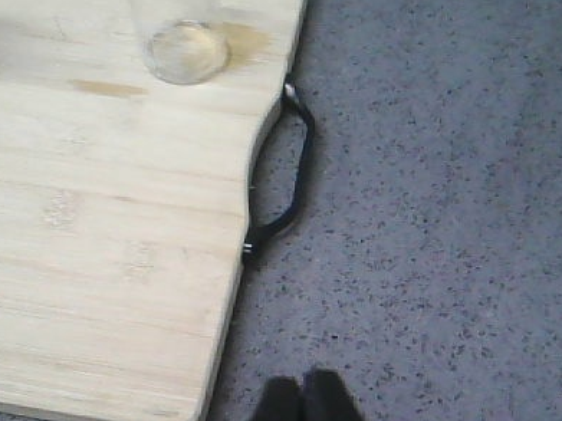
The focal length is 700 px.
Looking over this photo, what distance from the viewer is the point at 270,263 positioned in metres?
0.33

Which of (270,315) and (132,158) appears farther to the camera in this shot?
(132,158)

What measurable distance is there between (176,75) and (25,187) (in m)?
0.09

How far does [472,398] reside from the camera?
29.0 centimetres

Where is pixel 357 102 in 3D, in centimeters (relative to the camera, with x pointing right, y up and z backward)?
(4.2, 5.9, -38.3)

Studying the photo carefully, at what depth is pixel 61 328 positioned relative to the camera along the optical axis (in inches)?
11.53

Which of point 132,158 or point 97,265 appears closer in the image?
point 97,265

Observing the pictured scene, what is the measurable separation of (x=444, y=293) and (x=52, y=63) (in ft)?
0.76

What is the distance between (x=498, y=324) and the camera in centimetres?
30.8

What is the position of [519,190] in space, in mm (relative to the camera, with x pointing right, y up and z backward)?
(119, 10, -348)

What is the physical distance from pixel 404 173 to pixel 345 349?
0.10m

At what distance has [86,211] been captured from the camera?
1.063 feet

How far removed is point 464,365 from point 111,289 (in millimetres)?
155

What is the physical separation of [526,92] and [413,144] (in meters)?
0.07

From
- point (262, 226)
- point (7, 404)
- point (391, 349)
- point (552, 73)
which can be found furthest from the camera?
point (552, 73)

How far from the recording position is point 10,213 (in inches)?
12.76

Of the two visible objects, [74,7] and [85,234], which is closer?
[85,234]

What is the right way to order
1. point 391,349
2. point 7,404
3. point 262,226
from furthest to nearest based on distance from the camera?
point 262,226 → point 391,349 → point 7,404

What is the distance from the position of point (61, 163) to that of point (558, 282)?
0.784 ft

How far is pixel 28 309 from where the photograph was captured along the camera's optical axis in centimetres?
29.8

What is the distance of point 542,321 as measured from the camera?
30.9cm

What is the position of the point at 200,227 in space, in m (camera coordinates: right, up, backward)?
(-0.036, -0.008, -0.318)

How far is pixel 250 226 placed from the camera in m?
0.32
